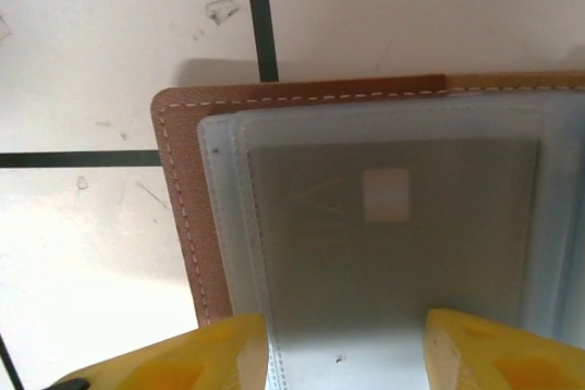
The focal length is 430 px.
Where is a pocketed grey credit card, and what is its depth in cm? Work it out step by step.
Location: (382, 232)
Endpoints: (260, 246), (527, 233)
Size in pixels = √((527 − 260)² + (246 − 233)²) = 267 px
Real size ≈ 5.2 cm
Depth = focal length × real size / size in pixels = 430 × 5.2 / 267 = 8.4 cm
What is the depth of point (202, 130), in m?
0.082
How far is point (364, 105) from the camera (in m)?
0.076
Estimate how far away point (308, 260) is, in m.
0.088
